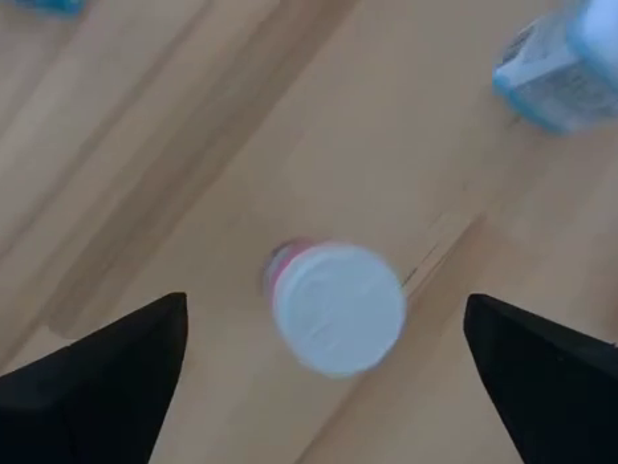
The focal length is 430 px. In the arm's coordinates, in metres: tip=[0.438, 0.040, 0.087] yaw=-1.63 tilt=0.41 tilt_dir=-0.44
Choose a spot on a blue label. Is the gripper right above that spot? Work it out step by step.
Blue label: pixel (609, 55)
Going straight down, the gripper lands at: (320, 310)
Gap right in the picture ≈ 0.106 m
Gap up in the picture ≈ 0.086 m
Picture right, in the arm's axes = (cos(yaw), sin(yaw)) = (cos(-1.63), sin(-1.63)) = (-0.059, -0.998)
Picture up, in the arm's axes = (-sin(yaw), cos(yaw)) = (0.998, -0.059)
Move = gap right * picture right + gap up * picture up = 0.106 * (-0.059, -0.998) + 0.086 * (0.998, -0.059) = (0.080, -0.111) m
New position = tip + move = (0.438, 0.040) + (0.080, -0.111) = (0.518, -0.071) m
Distance to move = sqrt(0.080^2 + (-0.111)^2) = 0.137 m
Lined up (within 0.02 m)? 0.137 >= 0.02, so no
